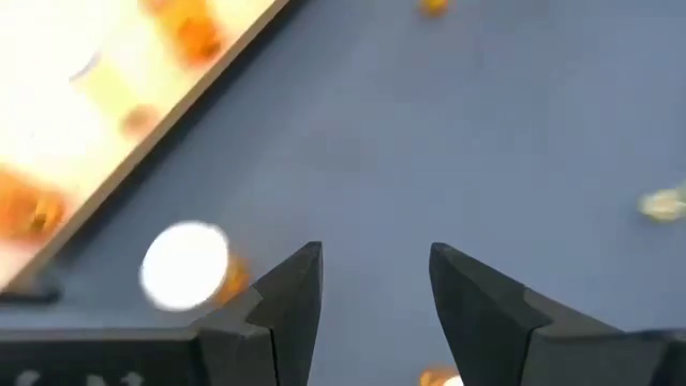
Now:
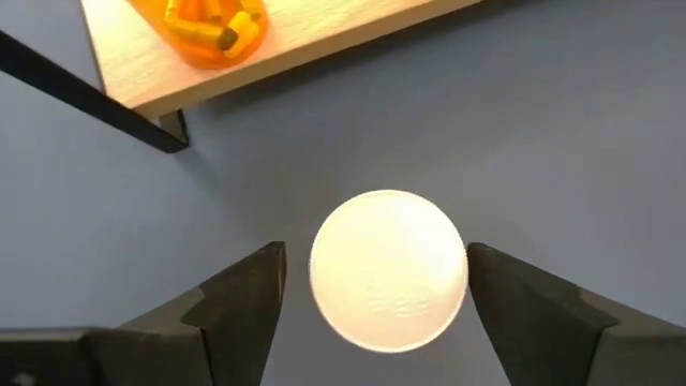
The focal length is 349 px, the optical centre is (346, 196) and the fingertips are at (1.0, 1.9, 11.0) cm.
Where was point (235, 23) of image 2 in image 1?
[39, 210]
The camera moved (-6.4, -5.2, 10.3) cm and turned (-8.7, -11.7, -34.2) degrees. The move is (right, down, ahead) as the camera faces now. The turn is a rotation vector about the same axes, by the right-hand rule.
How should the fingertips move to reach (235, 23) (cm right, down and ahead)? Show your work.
Same point in image 1: (39, 210)
Lens distortion: too large to triangulate
Estimated depth ~ 11.7 cm
Right of the camera = (x - centre x) * depth / focal length = (235 - 346) * 11.7 / 349 = -3.7 cm
Down from the camera = (y - centre y) * depth / focal length = (23 - 196) * 11.7 / 349 = -5.8 cm
Offset = (right, down, depth) - fingertips = (-3.7, -5.8, 11.7) - (1.0, 1.9, 11.0) = (-4.7, -7.7, 0.7) cm
Between the fingers? no
